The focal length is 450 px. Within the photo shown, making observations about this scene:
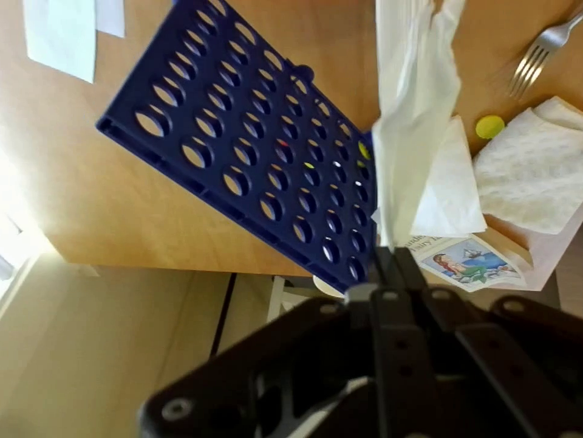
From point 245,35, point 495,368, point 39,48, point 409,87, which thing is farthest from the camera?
point 39,48

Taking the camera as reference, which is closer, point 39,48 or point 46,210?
point 39,48

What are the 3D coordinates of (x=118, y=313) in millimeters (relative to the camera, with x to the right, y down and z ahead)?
(-417, 228, 1096)

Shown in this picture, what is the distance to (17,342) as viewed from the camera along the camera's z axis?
0.852 metres

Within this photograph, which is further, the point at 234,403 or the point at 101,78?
the point at 101,78

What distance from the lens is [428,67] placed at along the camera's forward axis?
163 mm

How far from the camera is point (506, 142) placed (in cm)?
50.6

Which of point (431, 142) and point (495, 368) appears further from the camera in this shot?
point (431, 142)

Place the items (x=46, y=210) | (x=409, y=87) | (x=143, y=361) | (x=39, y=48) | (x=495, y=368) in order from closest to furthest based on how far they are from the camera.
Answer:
(x=495, y=368) < (x=409, y=87) < (x=39, y=48) < (x=46, y=210) < (x=143, y=361)

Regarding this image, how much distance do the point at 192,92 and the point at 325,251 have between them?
0.547 feet

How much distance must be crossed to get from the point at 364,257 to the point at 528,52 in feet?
0.863

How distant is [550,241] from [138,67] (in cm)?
59.6

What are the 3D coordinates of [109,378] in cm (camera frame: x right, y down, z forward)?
(-42.7, 37.6, 107.0)

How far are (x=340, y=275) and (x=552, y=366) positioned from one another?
0.271 metres

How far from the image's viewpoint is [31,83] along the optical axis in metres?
0.567

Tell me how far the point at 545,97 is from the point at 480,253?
0.243m

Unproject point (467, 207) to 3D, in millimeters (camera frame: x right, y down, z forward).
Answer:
(226, -15, 562)

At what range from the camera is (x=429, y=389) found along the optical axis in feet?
0.269

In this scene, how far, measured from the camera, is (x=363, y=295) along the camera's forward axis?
139mm

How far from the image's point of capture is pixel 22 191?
74.3 centimetres

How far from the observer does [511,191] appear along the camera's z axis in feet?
1.817

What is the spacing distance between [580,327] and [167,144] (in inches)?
9.80

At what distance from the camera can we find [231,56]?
374 millimetres
